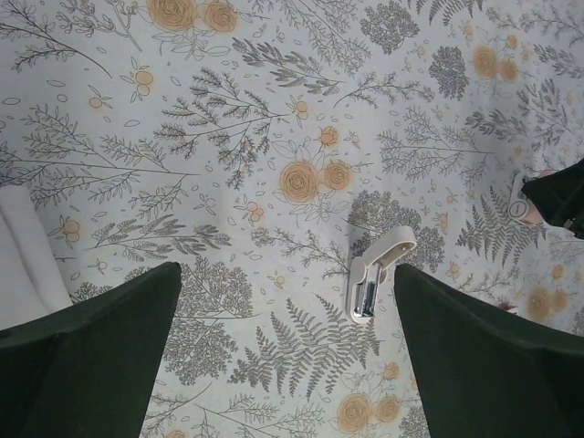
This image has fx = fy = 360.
1. Which of these two is further from the camera: pixel <361, 56>, pixel <561, 236>?
Pixel <561, 236>
2. Which of these two is further from the camera: pixel <80, 365>, pixel <72, 141>?
Pixel <72, 141>
3. Which of these two is further from the camera: pixel <548, 297>, pixel <172, 359>?
Pixel <548, 297>
4. If you stretched a string from pixel <80, 365> straight to pixel <548, 297>, how long would it be?
0.549 m
5. Depth reading at pixel <84, 381>?
0.081 m
